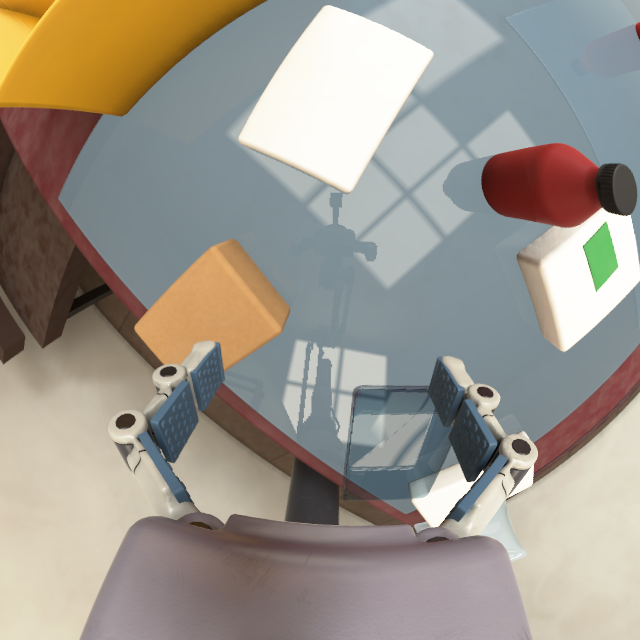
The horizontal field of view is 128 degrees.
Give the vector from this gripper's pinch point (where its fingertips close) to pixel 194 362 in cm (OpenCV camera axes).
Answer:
(-5.8, -0.6, -2.4)

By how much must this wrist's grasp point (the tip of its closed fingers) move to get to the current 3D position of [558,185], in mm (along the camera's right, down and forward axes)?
(163, -118, -3)

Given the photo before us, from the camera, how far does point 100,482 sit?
2.324 ft

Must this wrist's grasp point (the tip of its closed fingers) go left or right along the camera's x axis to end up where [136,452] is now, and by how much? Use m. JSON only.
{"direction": "left", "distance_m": 0.062}

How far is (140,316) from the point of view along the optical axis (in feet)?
1.079

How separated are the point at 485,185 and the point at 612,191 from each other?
0.147 metres

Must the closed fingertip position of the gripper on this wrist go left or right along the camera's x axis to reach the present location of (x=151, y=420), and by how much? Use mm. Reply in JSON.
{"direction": "left", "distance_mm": 60}

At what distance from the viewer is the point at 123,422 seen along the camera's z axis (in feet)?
0.246

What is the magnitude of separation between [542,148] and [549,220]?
0.057 metres

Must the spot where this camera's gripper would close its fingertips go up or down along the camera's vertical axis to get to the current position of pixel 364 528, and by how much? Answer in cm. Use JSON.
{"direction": "down", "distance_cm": 1.7}

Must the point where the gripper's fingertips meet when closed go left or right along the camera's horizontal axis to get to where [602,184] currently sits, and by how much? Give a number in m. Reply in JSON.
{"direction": "right", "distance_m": 0.170}

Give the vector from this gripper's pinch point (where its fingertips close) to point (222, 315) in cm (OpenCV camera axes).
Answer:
(-9.2, -2.8, 10.9)

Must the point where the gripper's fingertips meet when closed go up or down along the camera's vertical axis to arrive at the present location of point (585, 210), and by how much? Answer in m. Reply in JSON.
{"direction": "up", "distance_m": 0.101}

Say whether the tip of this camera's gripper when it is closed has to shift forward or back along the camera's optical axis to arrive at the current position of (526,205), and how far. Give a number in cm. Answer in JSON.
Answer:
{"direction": "forward", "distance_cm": 3.9}

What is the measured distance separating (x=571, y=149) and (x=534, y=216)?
6.8cm

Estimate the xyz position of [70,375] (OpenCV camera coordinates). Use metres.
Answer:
(-1.043, 0.232, 0.856)

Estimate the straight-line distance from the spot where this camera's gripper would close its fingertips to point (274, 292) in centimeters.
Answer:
16.4

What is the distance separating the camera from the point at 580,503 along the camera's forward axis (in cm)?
114.3

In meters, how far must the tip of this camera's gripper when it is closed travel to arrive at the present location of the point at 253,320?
0.128

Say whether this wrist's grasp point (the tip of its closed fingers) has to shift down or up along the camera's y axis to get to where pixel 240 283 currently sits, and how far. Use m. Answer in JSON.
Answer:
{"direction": "up", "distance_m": 0.055}
